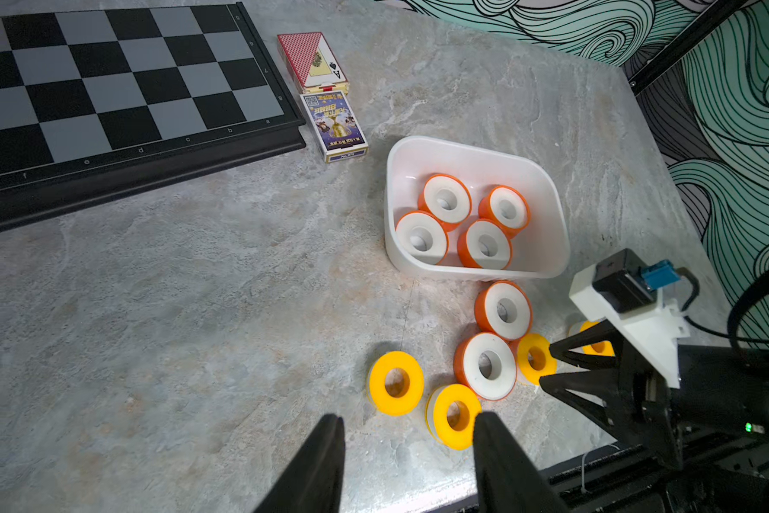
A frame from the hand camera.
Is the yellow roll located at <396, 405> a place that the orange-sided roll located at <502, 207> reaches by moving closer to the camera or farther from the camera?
closer
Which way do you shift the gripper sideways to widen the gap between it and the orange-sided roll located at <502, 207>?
left
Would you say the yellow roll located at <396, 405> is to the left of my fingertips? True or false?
true
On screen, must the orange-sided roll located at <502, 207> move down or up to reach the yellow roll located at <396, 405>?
down
